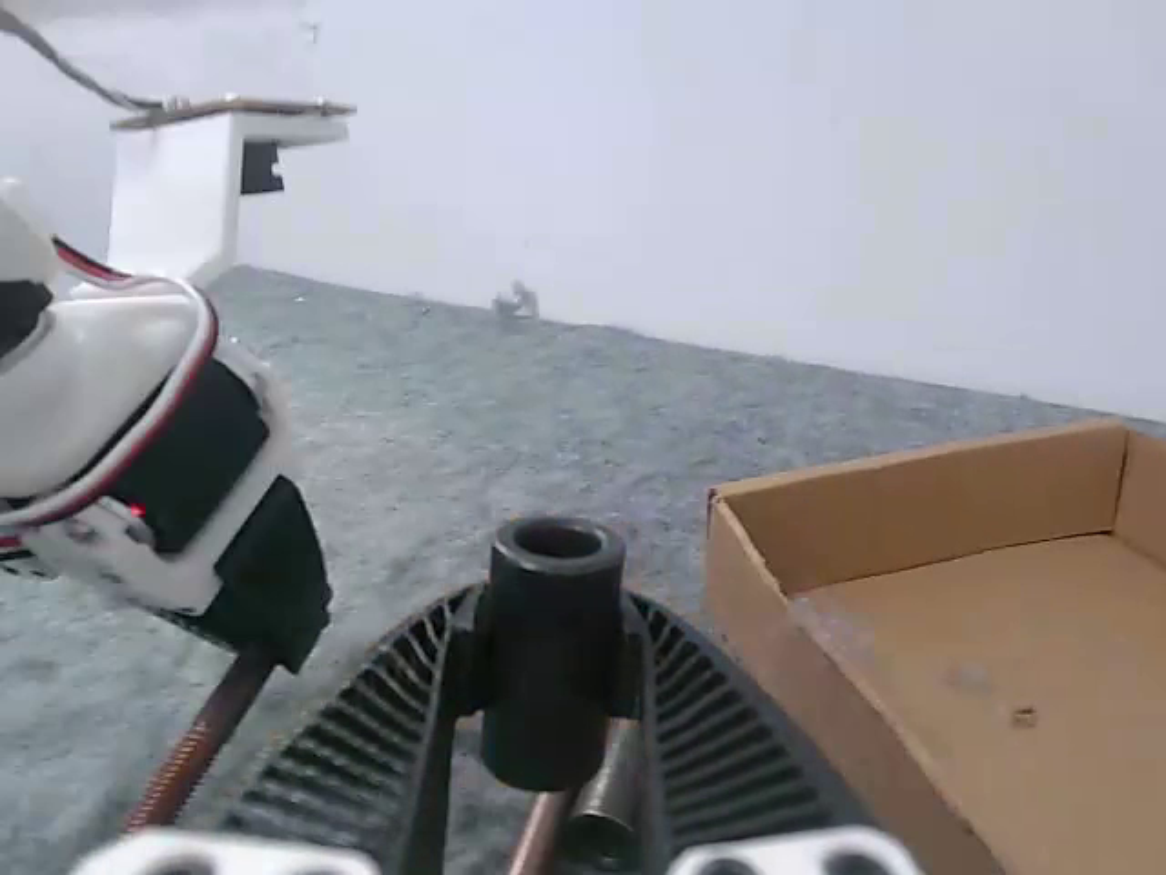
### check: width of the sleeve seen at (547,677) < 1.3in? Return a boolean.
True

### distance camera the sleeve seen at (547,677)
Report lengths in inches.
4.3

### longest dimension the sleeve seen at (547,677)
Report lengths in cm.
3.7

